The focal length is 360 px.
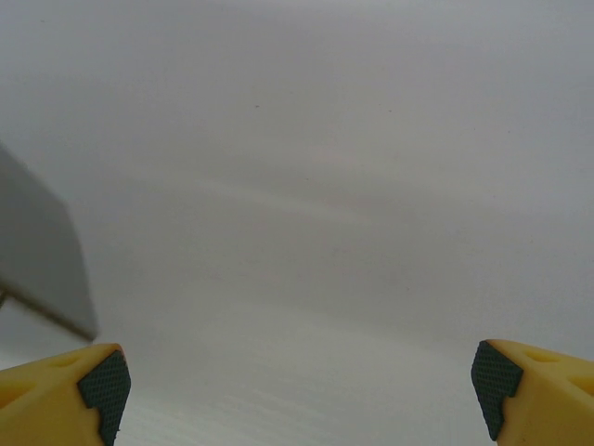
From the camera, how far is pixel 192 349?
0.216 m

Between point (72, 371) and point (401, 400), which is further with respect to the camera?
point (401, 400)

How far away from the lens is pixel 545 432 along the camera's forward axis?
69mm

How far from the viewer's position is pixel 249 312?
22.2 cm

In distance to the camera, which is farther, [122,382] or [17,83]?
[17,83]

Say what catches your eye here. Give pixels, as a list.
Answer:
- box [42, 252]

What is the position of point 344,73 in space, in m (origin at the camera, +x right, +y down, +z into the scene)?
(0.036, -0.116, 0.281)

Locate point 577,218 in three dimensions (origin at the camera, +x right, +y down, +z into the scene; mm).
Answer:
(177, -2, 228)

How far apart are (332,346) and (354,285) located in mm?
38

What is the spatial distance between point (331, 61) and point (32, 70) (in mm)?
254

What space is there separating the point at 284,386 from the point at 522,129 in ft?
0.769

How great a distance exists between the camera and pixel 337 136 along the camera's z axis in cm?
26.2

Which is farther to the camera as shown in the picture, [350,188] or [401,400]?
[350,188]

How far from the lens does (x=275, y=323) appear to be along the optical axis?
0.717 feet

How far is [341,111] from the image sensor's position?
26.9 cm

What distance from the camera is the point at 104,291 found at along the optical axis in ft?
0.763

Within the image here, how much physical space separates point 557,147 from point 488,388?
0.225 meters

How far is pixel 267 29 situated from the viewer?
303 mm
